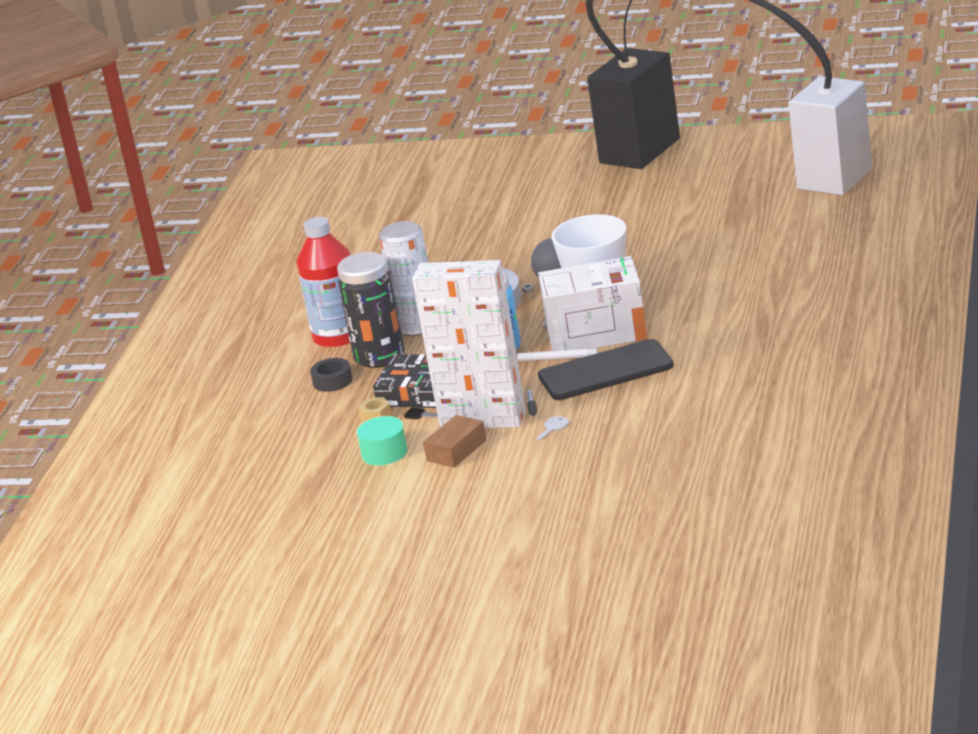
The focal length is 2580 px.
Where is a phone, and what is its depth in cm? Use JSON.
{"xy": [605, 369], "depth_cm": 297.2}
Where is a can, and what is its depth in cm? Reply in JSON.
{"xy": [403, 267], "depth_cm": 308.2}
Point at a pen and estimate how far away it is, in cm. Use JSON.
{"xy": [555, 355], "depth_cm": 302.2}
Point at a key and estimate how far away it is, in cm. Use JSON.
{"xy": [419, 413], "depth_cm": 295.8}
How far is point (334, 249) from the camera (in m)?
3.10
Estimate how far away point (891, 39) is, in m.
5.33
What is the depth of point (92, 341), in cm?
467.3
